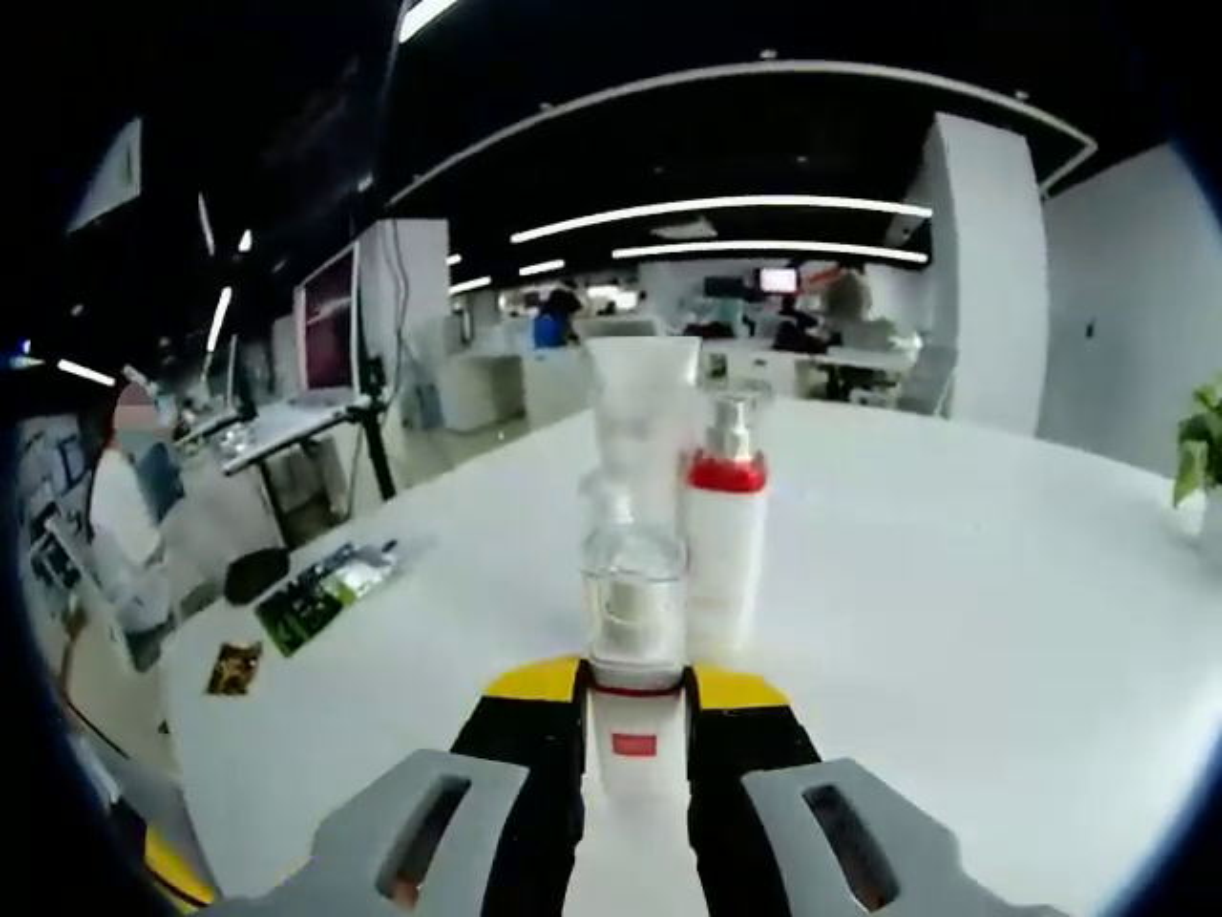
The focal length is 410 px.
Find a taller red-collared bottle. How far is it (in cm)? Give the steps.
Location: (722, 511)
Endpoints: (682, 525), (764, 530)
Size in the image = √((764 - 682)² + (530 - 525)²) = 82 px
Real size ≈ 4.0 cm
Distance from the camera = focal length · real size / size in the image = 410 · 4.0 / 82 = 20.0 cm
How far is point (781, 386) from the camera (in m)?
2.109
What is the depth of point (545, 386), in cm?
270.3
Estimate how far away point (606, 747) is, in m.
0.113
